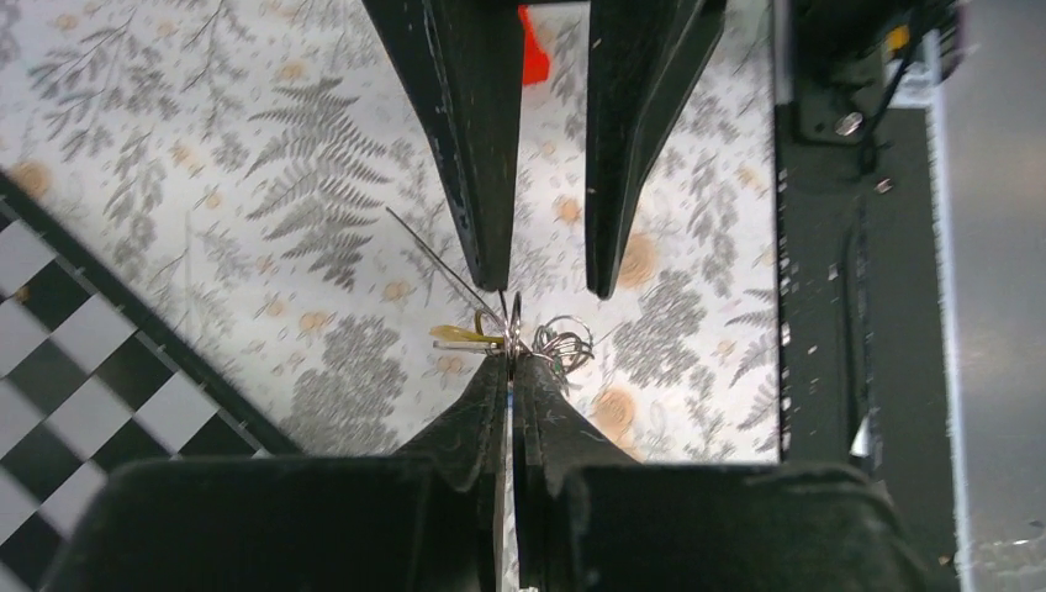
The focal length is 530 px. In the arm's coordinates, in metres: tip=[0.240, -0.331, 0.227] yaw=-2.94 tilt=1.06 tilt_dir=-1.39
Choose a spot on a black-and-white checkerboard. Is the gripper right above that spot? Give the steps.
Black-and-white checkerboard: at (114, 400)
Going straight down, the gripper lands at: (508, 388)
Offset right in the picture ≈ -0.242 m
Offset up in the picture ≈ -0.010 m
Picture right, in the arm's axes = (cos(yaw), sin(yaw)) = (cos(-2.94), sin(-2.94)) = (-0.980, -0.200)
Picture up, in the arm's axes = (-sin(yaw), cos(yaw)) = (0.200, -0.980)
Move = offset right * picture right + offset up * picture up = -0.242 * (-0.980, -0.200) + (-0.010) * (0.200, -0.980) = (0.235, 0.058) m
New position = tip + move = (0.240, -0.331) + (0.235, 0.058) = (0.475, -0.273) m
Length of the move = sqrt(0.235^2 + 0.058^2) = 0.242 m
Lined up (within 0.02 m)? 0.242 >= 0.02, so no
